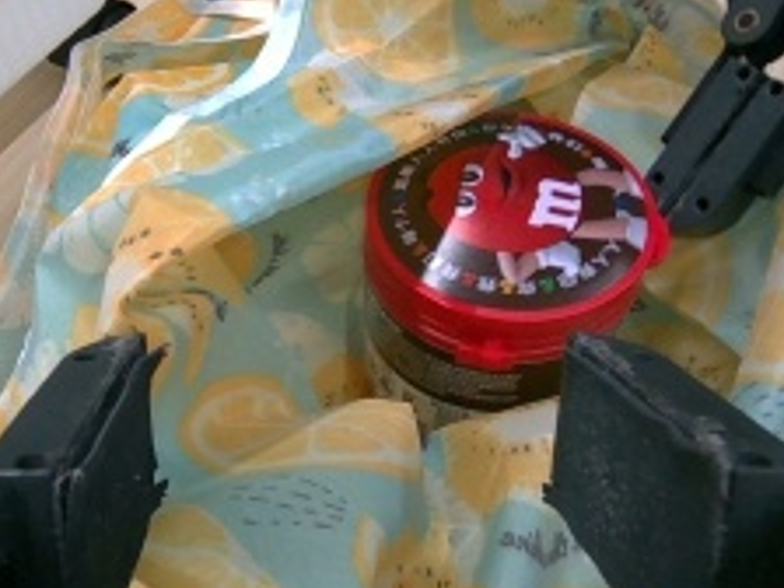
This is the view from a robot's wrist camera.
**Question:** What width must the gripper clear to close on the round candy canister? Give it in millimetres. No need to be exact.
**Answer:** about 66 millimeters

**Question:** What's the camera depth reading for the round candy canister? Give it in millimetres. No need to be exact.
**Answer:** about 166 millimeters

